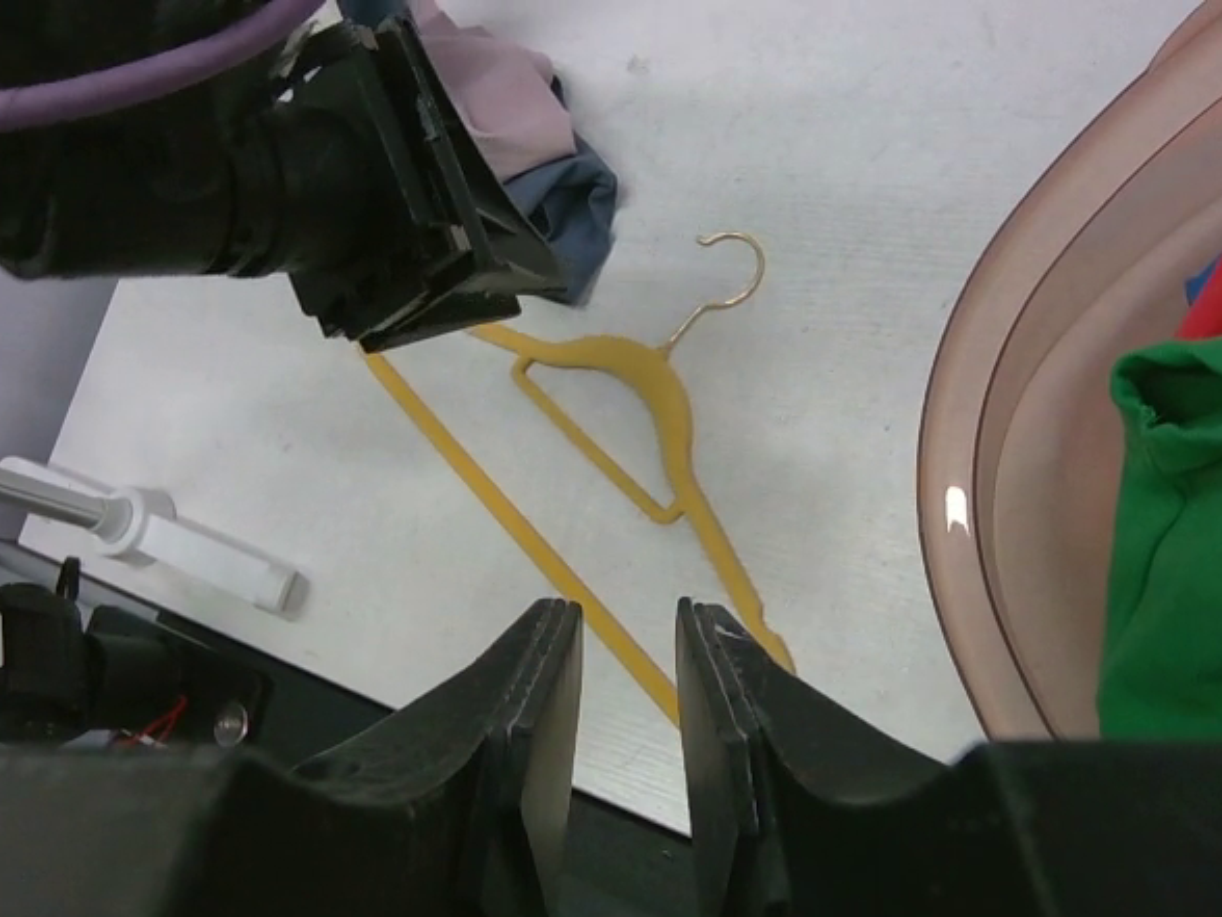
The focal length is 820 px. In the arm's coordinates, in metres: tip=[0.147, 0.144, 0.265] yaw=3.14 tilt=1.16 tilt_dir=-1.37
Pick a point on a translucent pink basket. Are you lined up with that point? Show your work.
Translucent pink basket: at (990, 414)
Where the gripper would land, going straight down: (858, 663)
Offset right in the picture ≈ 0.068 m
Offset up in the picture ≈ 0.084 m
Picture right, in the arm's axes = (cos(yaw), sin(yaw)) = (cos(3.14), sin(3.14)) = (-1.000, 0.002)
Picture up, in the arm's axes = (-sin(yaw), cos(yaw)) = (-0.002, -1.000)
Move = offset right × picture right + offset up × picture up = 0.068 × (-1.000, 0.002) + 0.084 × (-0.002, -1.000) = (-0.068, -0.084) m
Goal = tip + move = (0.147, 0.144) + (-0.068, -0.084) = (0.079, 0.060) m
Length of the move = √((-0.068)² + (-0.084)²) = 0.108 m
Lined up (within 0.02 m)? 0.108 ≥ 0.02, so no
